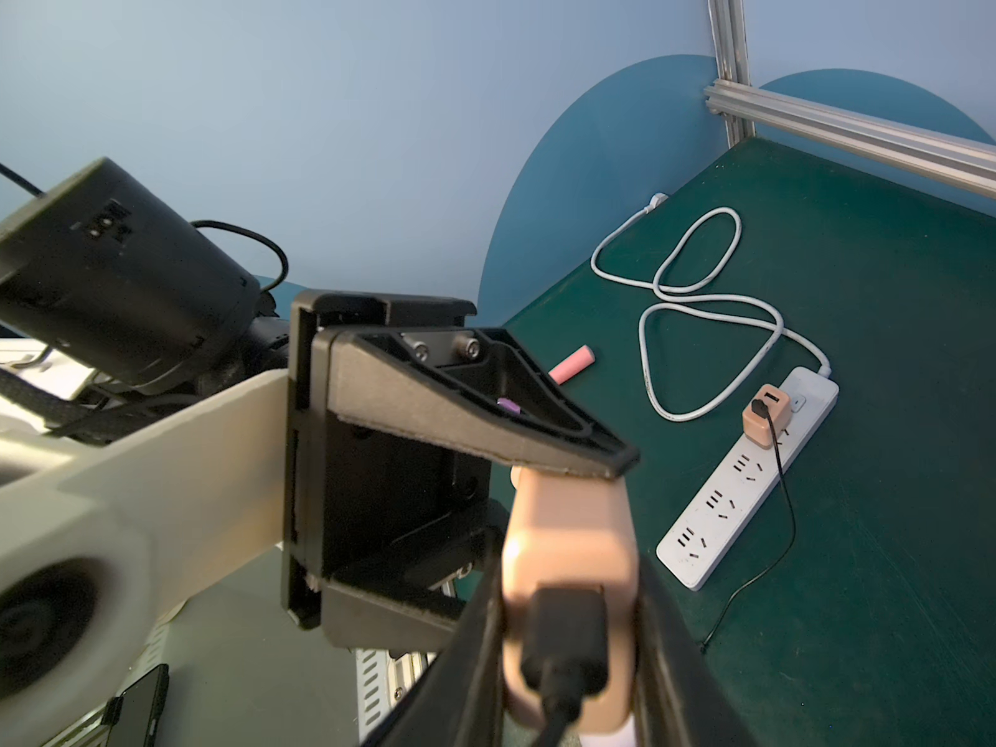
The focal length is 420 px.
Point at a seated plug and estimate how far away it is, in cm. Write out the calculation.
Location: (564, 637)
Edges: (520, 667), (607, 667)
Size in pixels = 607 − 520 = 87 px
Real size ≈ 1.4 cm
Depth = focal length × real size / size in pixels = 420 × 1.4 / 87 = 6.8 cm
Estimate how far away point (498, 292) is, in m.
0.735
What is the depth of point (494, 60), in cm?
56.1
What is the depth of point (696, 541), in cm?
38.4
